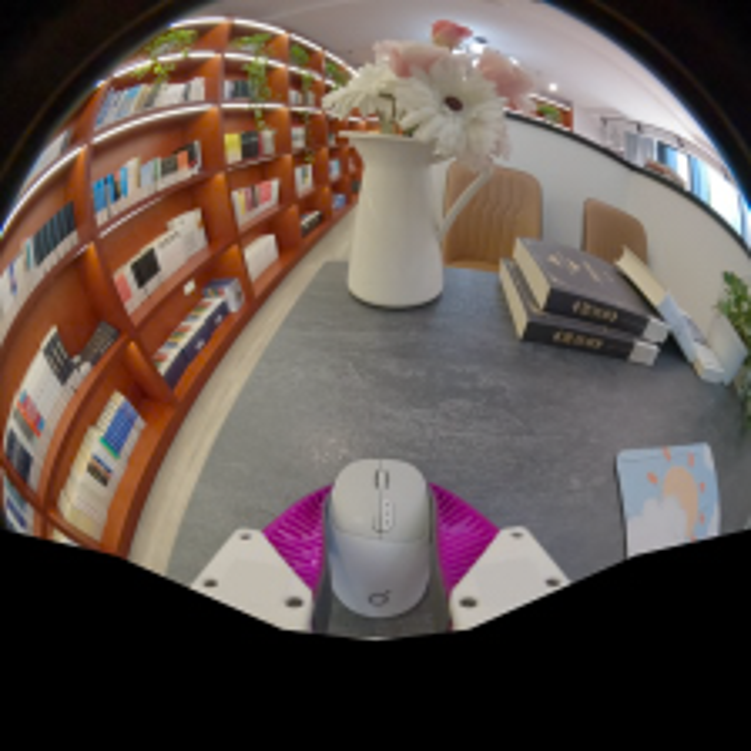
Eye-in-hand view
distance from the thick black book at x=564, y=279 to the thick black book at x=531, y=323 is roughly 78 mm
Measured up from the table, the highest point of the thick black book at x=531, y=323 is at 33 mm.
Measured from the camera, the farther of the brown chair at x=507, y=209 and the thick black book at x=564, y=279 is the brown chair.
